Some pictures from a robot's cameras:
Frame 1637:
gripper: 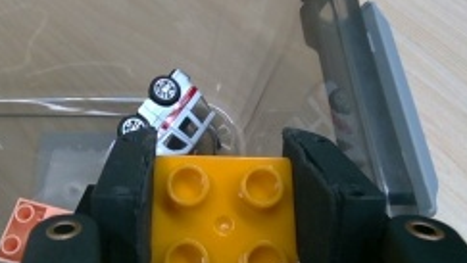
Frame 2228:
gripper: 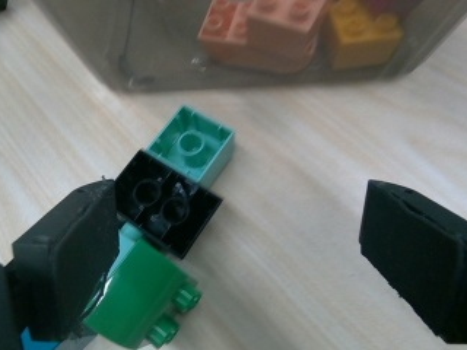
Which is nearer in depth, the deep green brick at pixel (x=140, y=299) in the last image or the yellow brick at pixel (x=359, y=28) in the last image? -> deep green brick
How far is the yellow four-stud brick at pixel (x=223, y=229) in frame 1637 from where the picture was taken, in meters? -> 0.090
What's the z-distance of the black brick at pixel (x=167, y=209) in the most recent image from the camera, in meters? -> 0.143
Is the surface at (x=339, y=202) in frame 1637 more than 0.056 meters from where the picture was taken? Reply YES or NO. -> YES
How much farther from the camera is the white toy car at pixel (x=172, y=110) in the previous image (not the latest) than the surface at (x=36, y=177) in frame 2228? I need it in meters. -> 0.042
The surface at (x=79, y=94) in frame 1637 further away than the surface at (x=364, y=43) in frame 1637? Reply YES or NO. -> YES
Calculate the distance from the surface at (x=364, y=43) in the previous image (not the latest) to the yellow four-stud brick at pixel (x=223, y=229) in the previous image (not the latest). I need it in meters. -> 0.087
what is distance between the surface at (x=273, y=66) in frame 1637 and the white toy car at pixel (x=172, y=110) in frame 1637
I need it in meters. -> 0.056
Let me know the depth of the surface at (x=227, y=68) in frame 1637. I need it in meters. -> 0.291
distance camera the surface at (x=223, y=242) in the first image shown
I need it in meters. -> 0.089
